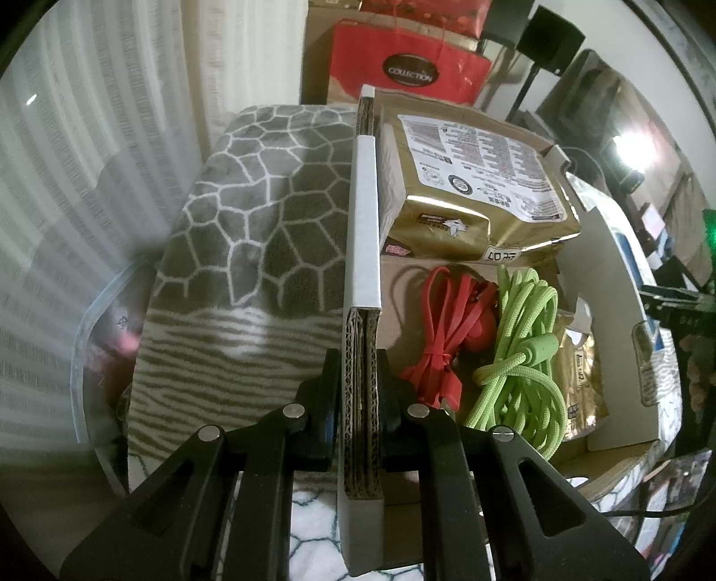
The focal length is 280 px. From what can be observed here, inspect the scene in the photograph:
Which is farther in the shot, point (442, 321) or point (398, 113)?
point (398, 113)

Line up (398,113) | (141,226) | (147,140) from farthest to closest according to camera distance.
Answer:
(141,226)
(147,140)
(398,113)

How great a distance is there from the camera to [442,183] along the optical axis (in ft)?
0.425

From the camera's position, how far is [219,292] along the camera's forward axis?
141mm

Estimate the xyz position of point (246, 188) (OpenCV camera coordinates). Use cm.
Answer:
(-7.8, -7.1, 17.7)

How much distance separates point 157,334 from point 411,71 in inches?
23.36

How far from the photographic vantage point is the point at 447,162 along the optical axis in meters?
0.140

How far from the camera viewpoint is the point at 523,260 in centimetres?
15.2

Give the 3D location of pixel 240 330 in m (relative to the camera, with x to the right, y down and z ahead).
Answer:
(-0.060, 0.022, 0.133)

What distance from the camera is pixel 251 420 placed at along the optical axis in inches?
4.46

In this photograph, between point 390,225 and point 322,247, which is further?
point 322,247

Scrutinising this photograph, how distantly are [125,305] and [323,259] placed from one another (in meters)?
0.362

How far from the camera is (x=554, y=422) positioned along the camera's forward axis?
0.089 m

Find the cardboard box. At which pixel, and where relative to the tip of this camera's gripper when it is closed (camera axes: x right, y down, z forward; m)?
[362, 233], offset (0.002, -0.053, -0.039)

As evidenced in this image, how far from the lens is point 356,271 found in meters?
0.085

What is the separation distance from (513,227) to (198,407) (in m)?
0.190

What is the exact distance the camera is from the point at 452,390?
99mm

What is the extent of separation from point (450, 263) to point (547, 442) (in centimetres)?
11.4
